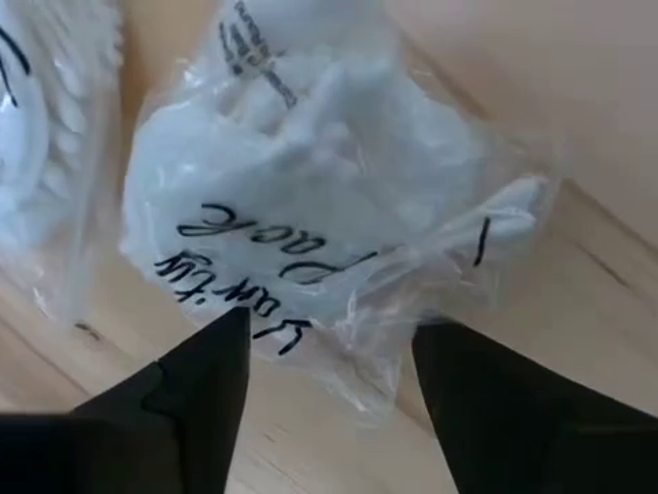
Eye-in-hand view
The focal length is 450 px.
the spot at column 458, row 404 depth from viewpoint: 3.3 inches
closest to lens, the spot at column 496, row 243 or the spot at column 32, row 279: the spot at column 496, row 243
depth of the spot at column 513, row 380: 2.8 inches
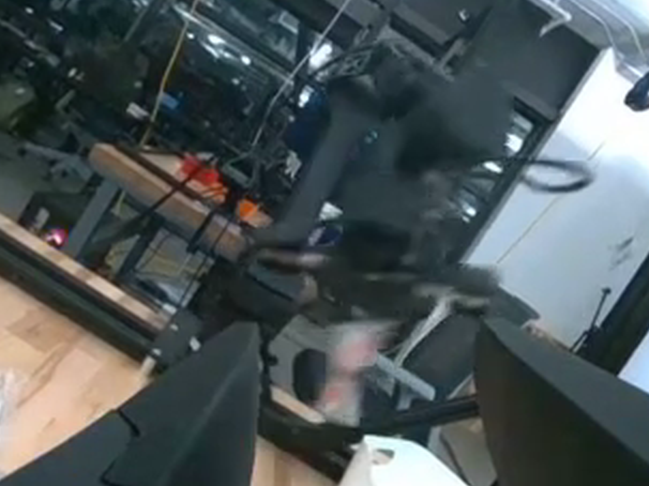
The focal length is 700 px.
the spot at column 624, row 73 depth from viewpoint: 177.0 inches
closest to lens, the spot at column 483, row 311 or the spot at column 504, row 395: the spot at column 504, row 395
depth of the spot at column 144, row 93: 163.8 inches
